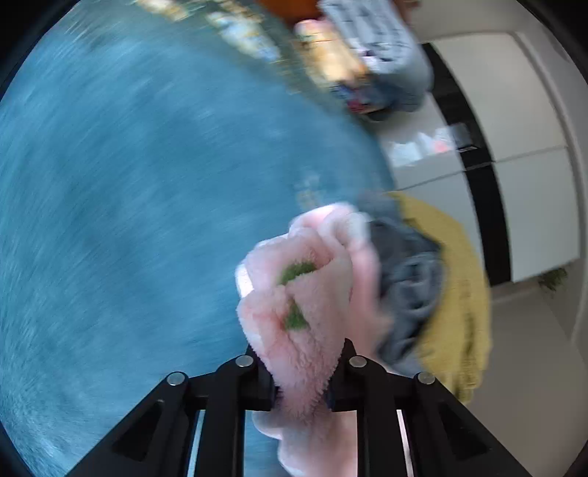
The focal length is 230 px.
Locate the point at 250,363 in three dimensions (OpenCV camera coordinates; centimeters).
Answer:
(-1.8, 4.1, 7.9)

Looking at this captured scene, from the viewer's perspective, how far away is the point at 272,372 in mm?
79

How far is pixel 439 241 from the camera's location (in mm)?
272

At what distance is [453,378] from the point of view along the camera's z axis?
19.1 cm

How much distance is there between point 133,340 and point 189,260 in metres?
0.061

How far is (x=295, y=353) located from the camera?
0.081 metres

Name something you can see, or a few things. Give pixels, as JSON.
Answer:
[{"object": "pink fleece garment", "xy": [312, 293]}]

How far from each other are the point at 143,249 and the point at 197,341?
61mm

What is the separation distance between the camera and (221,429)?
4.7cm

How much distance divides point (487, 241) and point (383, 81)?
57.95 inches

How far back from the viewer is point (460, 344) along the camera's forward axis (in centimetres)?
20.1

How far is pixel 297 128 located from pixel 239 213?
0.222 metres

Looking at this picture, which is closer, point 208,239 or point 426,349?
point 208,239

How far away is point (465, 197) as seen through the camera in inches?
49.96

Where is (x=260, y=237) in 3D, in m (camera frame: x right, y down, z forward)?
(-0.032, -0.016, 0.189)

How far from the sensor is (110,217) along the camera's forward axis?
87 mm

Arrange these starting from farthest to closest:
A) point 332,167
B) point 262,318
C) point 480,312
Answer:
point 332,167
point 480,312
point 262,318

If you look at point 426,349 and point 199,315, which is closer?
point 199,315
